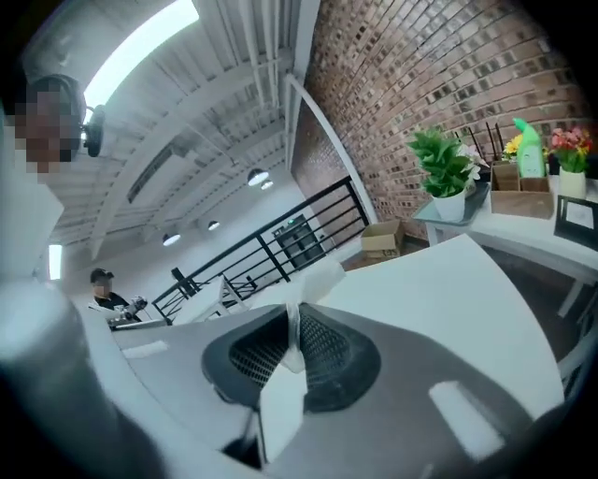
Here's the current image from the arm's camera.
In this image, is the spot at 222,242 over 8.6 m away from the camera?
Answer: no
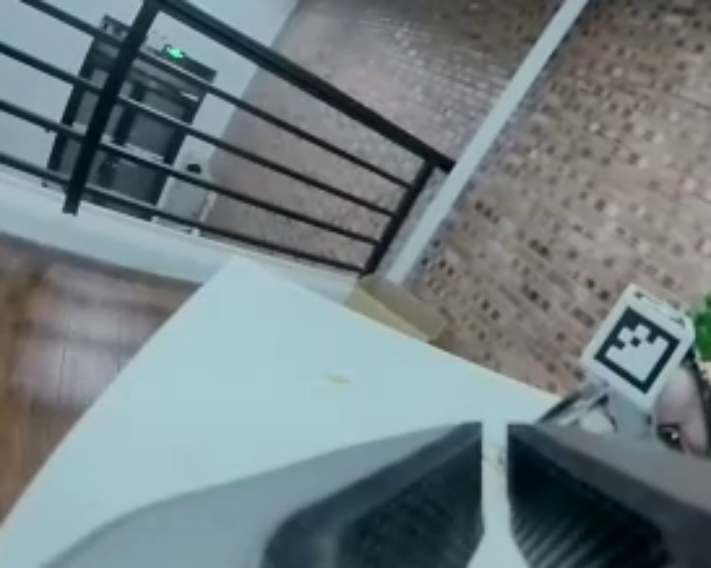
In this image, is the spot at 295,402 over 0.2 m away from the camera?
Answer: yes
